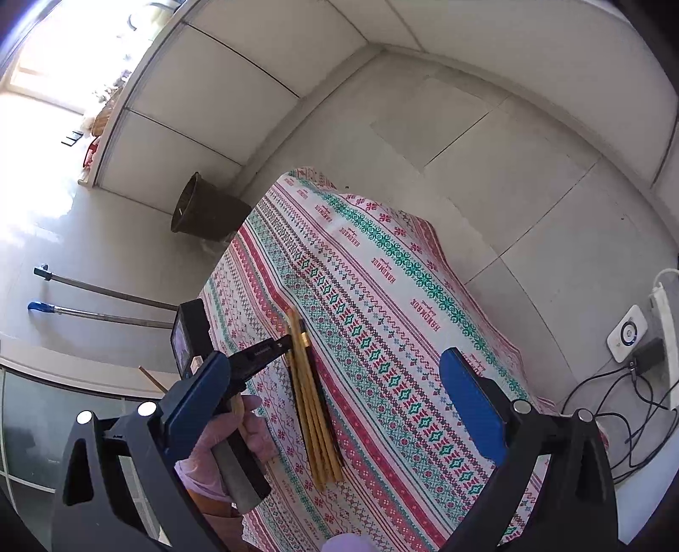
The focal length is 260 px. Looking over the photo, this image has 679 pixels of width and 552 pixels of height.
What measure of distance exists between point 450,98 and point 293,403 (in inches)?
32.45

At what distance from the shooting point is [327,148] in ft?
2.787

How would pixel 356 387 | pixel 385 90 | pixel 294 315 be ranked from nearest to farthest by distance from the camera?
pixel 356 387
pixel 294 315
pixel 385 90

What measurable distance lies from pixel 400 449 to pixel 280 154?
3.813 ft

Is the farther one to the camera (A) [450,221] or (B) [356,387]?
(A) [450,221]

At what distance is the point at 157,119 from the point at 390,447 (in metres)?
1.211

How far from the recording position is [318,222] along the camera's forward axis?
366mm

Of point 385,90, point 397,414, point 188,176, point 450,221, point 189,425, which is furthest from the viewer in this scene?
point 188,176

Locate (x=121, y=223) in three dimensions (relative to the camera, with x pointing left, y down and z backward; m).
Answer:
(0.903, -0.241, -0.811)

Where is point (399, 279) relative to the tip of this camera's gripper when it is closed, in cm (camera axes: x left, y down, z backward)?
(-6.6, -3.8, -13.9)

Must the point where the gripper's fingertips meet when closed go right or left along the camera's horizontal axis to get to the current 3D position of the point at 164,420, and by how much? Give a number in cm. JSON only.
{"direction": "left", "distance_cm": 5.7}

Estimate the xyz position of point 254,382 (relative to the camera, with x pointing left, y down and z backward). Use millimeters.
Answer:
(131, 164, -386)

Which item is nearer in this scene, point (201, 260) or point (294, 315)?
point (294, 315)

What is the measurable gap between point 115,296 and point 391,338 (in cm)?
79.1

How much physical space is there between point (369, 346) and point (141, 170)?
1189mm

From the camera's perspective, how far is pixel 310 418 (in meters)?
0.286

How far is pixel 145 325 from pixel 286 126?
0.958m

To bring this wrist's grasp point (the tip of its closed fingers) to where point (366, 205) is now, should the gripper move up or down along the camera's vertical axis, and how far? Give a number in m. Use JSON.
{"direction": "up", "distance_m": 0.135}

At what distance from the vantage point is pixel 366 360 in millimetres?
270

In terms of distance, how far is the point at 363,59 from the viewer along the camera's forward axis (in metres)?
0.824

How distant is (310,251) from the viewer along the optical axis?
1.166 feet

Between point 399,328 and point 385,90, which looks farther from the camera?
point 385,90

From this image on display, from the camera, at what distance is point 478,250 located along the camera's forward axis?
0.459 meters

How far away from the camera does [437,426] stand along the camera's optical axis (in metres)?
0.201

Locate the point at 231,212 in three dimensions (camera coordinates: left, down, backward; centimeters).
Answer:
(41.7, -27.3, -97.3)

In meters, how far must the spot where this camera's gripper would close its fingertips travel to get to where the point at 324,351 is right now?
0.187

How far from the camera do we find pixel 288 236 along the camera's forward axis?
0.399 m
